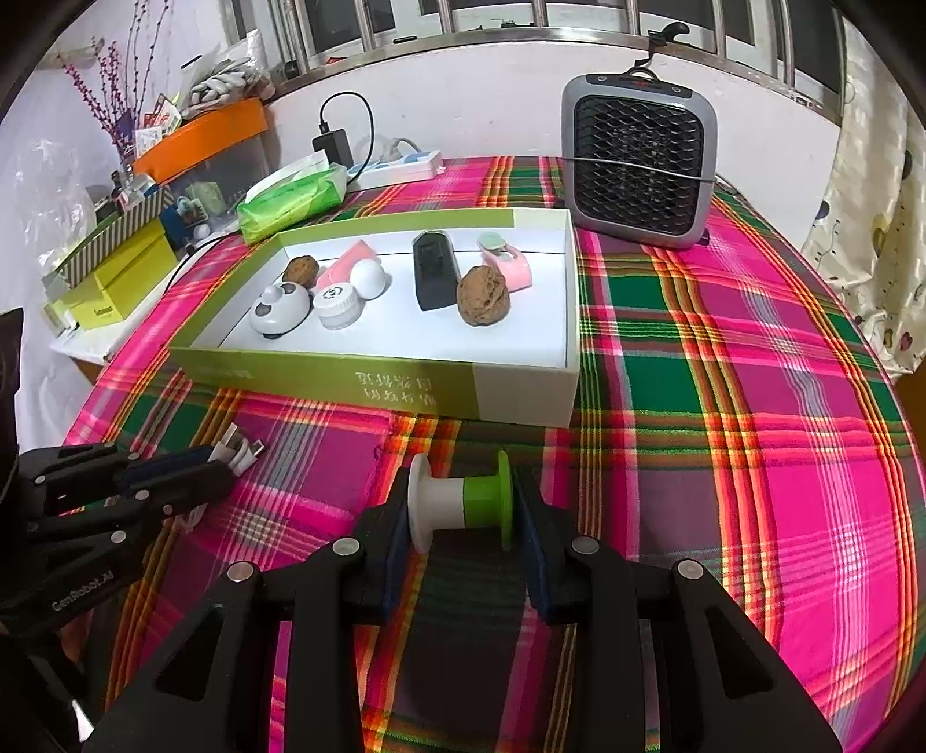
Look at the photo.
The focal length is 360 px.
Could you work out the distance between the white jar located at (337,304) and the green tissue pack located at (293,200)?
26.7 centimeters
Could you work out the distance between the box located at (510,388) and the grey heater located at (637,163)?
19.7 centimeters
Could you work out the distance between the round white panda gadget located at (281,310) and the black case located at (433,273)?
10.2 centimeters
